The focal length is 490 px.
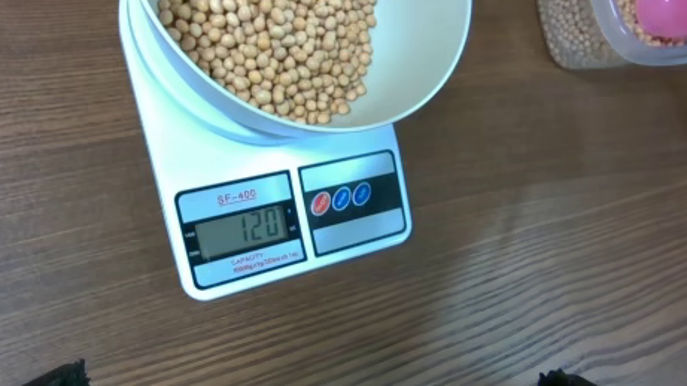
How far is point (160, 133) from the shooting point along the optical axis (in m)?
0.258

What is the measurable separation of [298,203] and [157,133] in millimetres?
88

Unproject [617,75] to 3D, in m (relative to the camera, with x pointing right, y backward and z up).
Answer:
(0.250, -0.455, 0.107)

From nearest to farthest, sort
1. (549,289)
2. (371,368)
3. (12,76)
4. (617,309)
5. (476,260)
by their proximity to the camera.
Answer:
(12,76) → (371,368) → (476,260) → (549,289) → (617,309)

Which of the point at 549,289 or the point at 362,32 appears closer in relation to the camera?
the point at 362,32

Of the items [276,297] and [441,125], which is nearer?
[276,297]

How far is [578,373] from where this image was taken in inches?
15.16

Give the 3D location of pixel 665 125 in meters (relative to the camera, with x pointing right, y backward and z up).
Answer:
(0.307, -0.473, 0.064)

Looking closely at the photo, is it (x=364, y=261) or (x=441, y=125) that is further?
(x=441, y=125)

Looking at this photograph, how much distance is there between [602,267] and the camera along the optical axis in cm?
41.2

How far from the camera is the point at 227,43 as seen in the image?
9.49 inches

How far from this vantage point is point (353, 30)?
0.286 metres

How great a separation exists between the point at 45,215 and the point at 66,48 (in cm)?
9.4

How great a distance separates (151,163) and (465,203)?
222 millimetres

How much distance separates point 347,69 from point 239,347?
17.4cm

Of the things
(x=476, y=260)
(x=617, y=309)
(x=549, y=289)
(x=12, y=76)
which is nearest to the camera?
(x=12, y=76)

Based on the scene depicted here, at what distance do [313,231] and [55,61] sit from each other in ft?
0.565

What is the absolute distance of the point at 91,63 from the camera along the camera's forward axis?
0.891 feet

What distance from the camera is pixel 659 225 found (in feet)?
1.473

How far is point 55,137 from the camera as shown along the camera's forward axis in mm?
258

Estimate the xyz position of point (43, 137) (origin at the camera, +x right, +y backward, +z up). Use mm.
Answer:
(-161, -256, 30)

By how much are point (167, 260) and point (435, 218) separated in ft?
0.609

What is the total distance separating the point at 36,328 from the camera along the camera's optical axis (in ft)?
0.787
